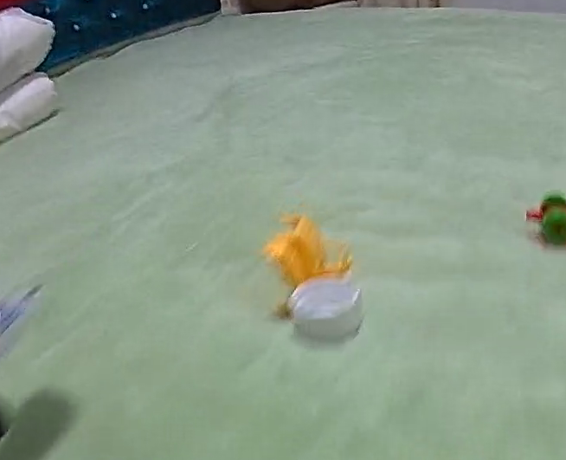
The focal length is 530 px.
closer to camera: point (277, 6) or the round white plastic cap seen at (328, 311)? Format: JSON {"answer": "round white plastic cap seen at (328, 311)"}
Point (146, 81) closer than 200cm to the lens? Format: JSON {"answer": true}
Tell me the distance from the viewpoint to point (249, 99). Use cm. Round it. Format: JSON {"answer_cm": 70}
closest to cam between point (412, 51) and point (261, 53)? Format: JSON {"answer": "point (412, 51)"}
